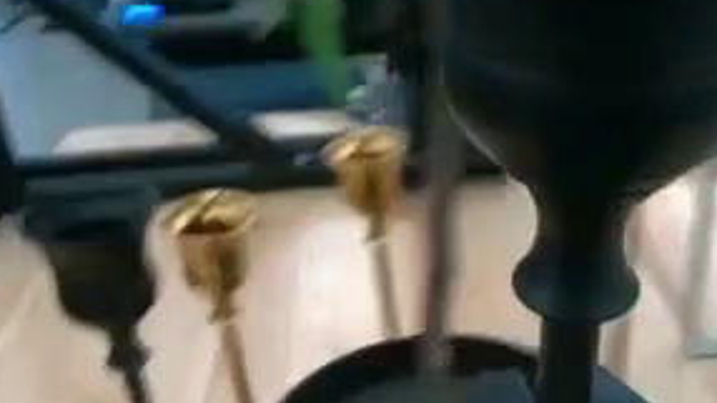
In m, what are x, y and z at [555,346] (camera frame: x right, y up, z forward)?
(0.021, -0.015, 0.083)

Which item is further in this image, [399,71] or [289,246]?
[399,71]

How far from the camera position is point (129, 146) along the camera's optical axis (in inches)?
30.68

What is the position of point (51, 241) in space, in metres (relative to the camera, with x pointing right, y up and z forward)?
(-0.069, -0.010, 0.192)

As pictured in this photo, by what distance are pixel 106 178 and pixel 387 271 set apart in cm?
40.6

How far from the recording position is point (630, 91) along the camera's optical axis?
2.70 inches

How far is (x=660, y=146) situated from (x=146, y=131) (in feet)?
2.557

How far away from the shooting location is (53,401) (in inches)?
18.29

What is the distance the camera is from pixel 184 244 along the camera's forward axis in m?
0.287

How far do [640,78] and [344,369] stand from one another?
255 mm

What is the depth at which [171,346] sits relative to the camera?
0.500 meters

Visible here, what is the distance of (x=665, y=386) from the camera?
41.8cm

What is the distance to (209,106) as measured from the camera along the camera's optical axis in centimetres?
65.9

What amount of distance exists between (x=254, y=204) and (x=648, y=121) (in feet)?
1.995

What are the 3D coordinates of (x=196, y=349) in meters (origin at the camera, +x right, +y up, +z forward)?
(-0.095, -0.089, 0.494)

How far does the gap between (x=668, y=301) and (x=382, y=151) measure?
0.829 ft

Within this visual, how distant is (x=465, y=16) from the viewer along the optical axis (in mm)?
75

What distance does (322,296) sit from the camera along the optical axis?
535 mm

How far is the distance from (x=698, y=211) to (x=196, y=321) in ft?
1.200
